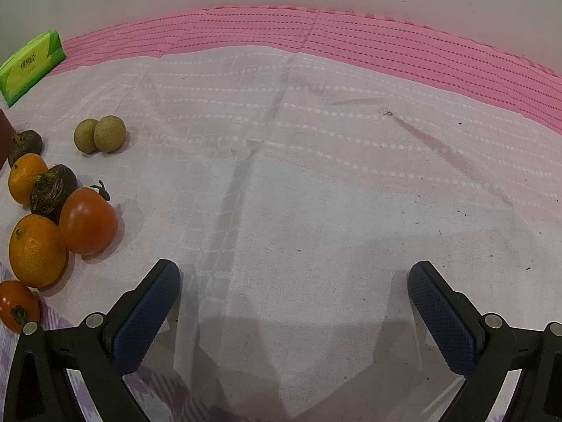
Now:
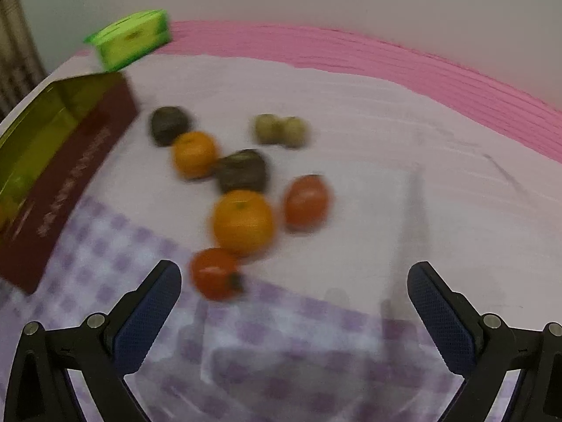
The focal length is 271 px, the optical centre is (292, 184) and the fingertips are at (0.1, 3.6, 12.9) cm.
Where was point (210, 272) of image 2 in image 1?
[4, 303]
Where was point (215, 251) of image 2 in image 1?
[9, 282]
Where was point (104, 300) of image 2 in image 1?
out of view
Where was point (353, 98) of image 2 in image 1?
[204, 75]
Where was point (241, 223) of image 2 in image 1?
[20, 253]
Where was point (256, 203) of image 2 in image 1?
[30, 229]
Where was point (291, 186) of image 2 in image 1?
[64, 204]
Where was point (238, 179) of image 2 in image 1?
[40, 202]
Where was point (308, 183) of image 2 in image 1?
[77, 199]
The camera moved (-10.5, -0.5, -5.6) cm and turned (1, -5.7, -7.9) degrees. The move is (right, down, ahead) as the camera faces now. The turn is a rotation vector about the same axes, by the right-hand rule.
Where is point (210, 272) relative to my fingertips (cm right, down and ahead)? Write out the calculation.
Same point in image 1: (4, 303)
Lens distortion: too large to triangulate
Depth ~ 13.3 cm
Right of the camera ~ -4.3 cm
Down from the camera ~ 4.6 cm
From the fingertips = (right, down, depth) - fingertips = (-4.3, 4.6, 13.3) - (0.1, 3.6, 12.9) = (-4.4, 1.0, 0.4) cm
If I closed now, would that point be between the fingertips? maybe
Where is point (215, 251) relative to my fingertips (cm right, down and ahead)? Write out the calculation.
Same point in image 1: (9, 282)
Lens distortion: too large to triangulate
Depth ~ 14.4 cm
Right of the camera ~ -4.3 cm
Down from the camera ~ 3.7 cm
From the fingertips = (right, down, depth) - fingertips = (-4.3, 3.7, 14.4) - (0.1, 3.6, 12.9) = (-4.4, 0.1, 1.5) cm
If I closed now, would that point be between the fingertips? maybe
